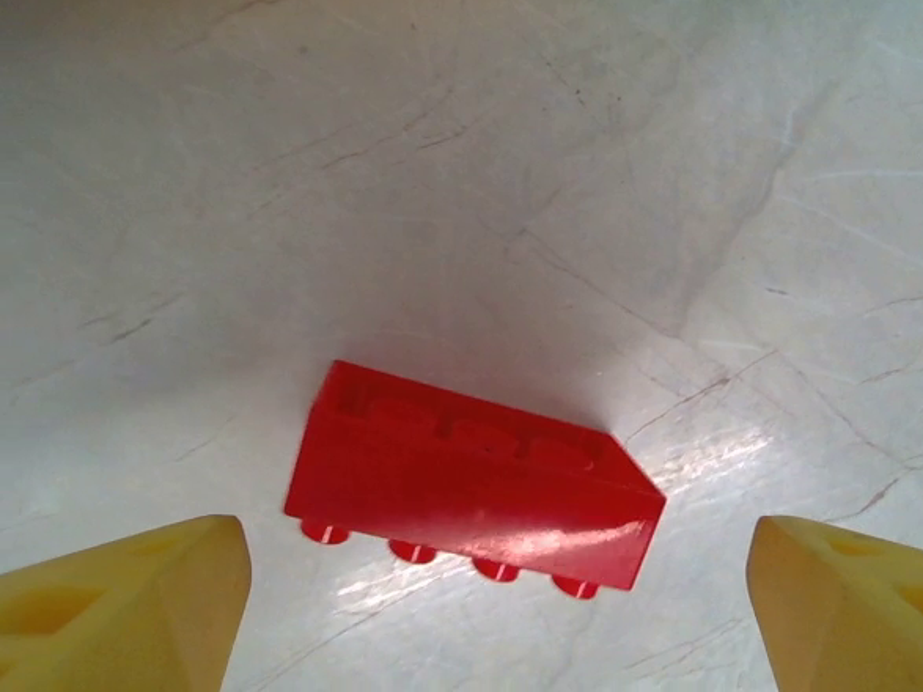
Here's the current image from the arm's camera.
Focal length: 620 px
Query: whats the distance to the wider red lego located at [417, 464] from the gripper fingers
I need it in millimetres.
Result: 19 millimetres.
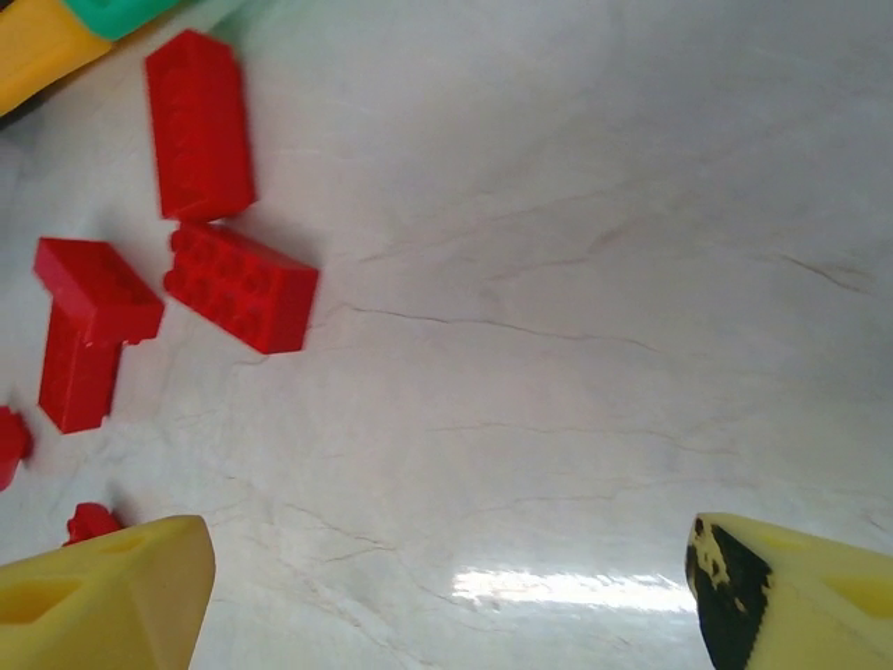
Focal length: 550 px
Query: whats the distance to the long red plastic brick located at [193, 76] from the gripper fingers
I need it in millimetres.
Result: 188 millimetres.
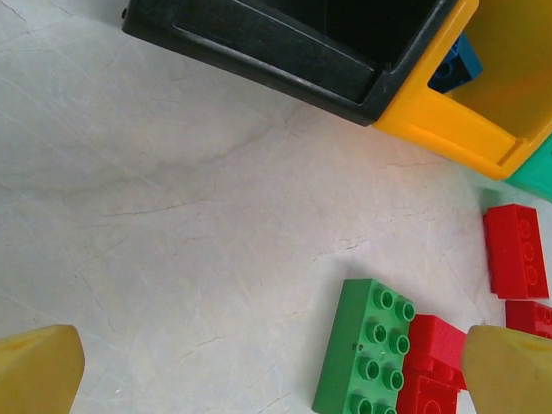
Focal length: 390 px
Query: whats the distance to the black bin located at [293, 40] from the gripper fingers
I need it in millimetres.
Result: 118 millimetres.
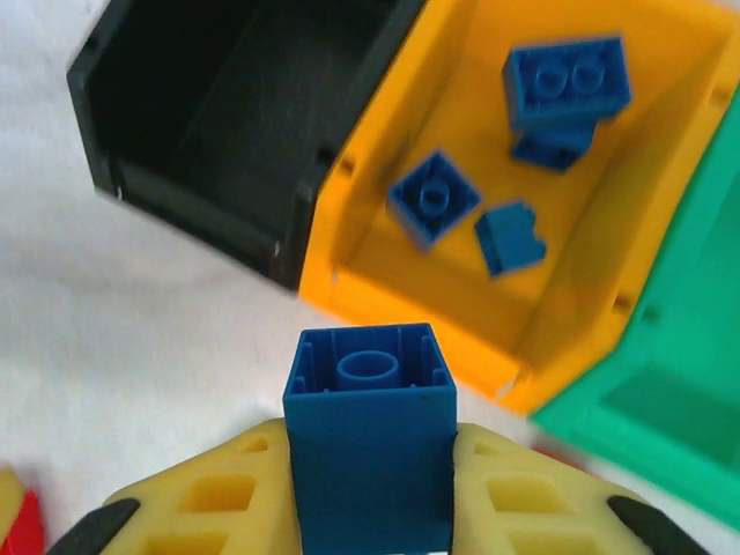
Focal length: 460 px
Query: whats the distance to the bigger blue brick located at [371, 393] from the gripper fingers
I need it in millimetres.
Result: 17 millimetres.
